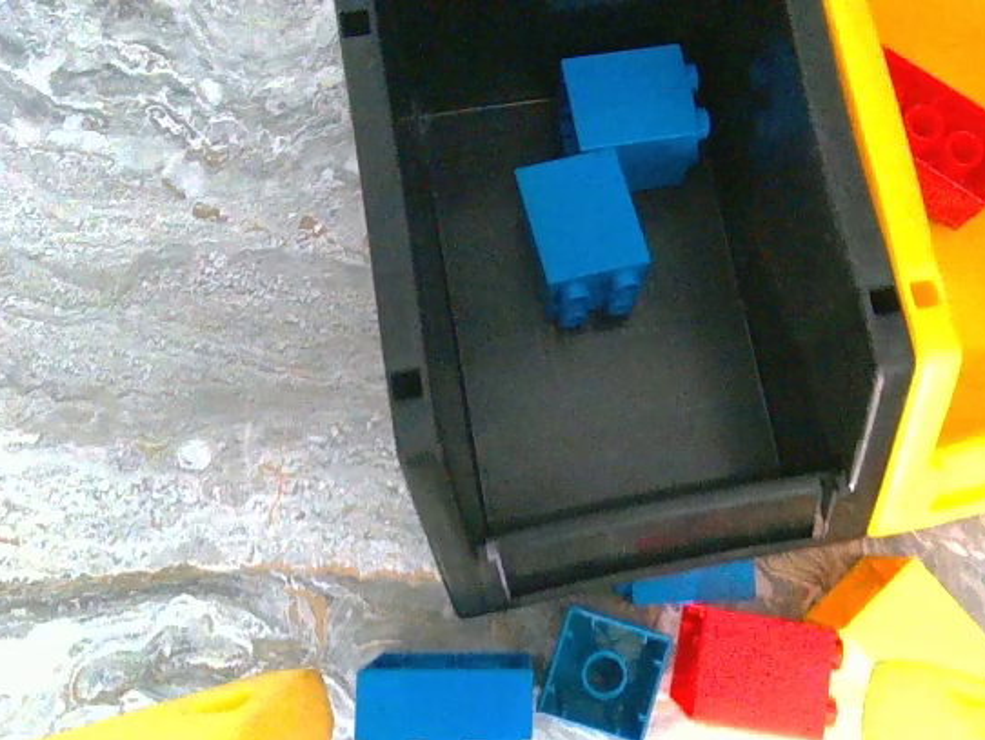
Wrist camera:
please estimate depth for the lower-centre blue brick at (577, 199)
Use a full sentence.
The camera depth at the lower-centre blue brick at (577, 199) is 8.3 inches.
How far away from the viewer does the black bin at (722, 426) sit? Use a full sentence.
The black bin at (722, 426) is at a depth of 9.4 inches.
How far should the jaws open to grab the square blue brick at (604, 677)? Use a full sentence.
To grasp the square blue brick at (604, 677), the gripper must open about 1.3 inches.
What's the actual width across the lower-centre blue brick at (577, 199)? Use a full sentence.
The lower-centre blue brick at (577, 199) has a width of 1.3 inches.
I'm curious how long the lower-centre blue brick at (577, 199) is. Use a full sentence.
The true length of the lower-centre blue brick at (577, 199), not its pixel size, is 1.9 inches.
